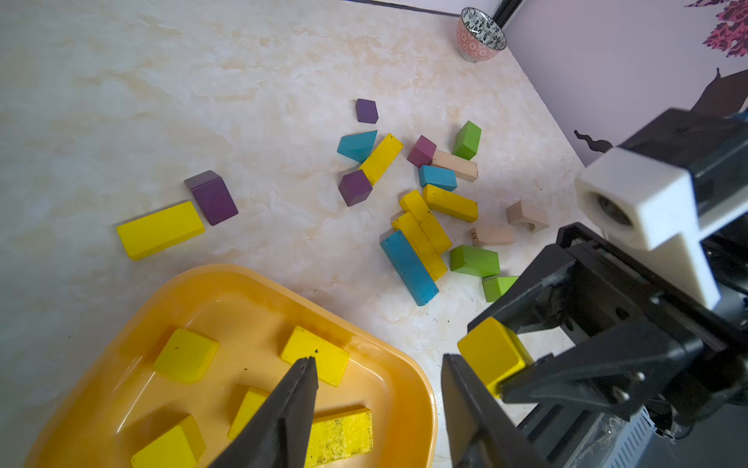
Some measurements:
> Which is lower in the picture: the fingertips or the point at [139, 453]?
the point at [139, 453]
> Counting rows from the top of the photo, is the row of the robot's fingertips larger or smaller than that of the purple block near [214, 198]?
larger
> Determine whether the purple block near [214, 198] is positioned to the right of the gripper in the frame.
nope
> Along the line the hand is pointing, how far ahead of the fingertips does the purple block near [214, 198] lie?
7.4 in
